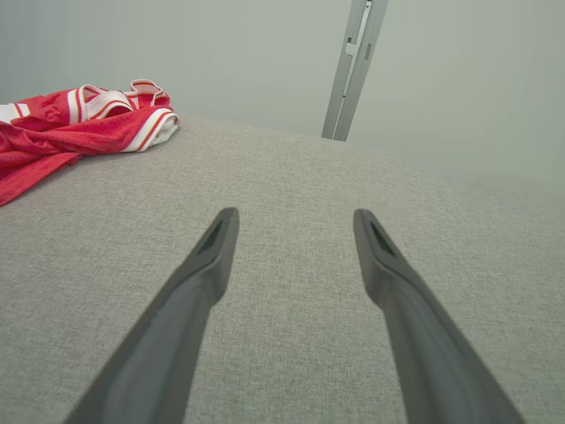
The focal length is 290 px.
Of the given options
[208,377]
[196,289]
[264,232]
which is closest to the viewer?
[196,289]

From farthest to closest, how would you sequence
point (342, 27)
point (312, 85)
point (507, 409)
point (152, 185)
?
1. point (312, 85)
2. point (342, 27)
3. point (152, 185)
4. point (507, 409)

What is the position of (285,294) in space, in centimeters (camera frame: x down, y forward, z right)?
(6.1, 21.5, 0.2)

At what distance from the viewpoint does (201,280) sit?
7.6 cm

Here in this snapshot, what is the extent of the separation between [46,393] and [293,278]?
0.532ft

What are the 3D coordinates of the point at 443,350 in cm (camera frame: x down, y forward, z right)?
(2.9, 5.8, 3.3)

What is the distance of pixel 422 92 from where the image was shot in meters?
0.729

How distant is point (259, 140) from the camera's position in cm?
41.7

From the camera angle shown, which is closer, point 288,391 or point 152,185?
point 288,391

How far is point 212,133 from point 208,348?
31.3cm

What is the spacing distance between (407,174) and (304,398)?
1.065 ft

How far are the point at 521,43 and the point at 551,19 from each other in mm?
77

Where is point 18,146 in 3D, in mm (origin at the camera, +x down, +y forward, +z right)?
(-61, 260, -247)

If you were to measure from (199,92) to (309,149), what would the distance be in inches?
19.26

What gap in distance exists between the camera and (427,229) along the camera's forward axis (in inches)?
11.55

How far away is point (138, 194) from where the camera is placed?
0.908ft

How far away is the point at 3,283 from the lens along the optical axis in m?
0.192

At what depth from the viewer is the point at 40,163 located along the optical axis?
27.2cm

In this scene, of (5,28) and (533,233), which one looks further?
(5,28)

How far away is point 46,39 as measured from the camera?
692 millimetres

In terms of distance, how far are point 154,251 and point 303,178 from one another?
0.601 feet

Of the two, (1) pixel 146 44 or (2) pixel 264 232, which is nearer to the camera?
(2) pixel 264 232

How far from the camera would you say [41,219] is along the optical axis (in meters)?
0.238
